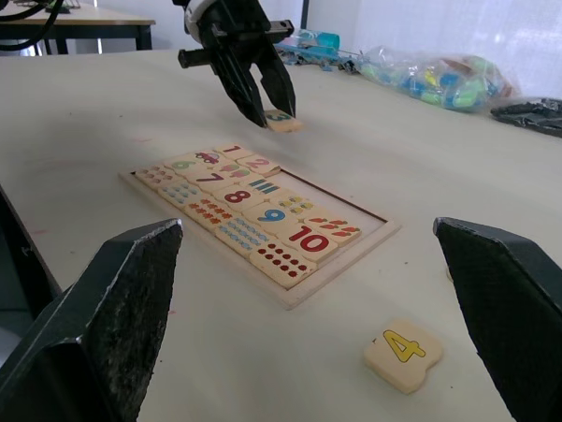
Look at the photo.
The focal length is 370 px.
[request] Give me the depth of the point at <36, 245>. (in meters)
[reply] The point at <36, 245> sits about 0.222 m away.
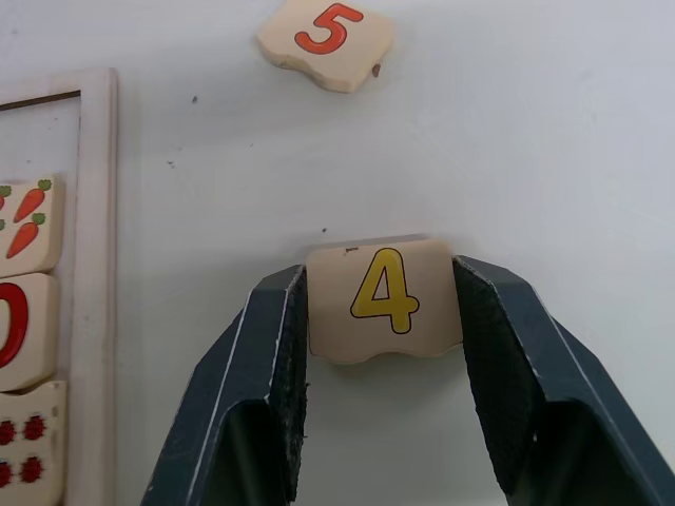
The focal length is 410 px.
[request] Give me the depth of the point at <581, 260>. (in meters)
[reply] The point at <581, 260> sits about 0.103 m away.
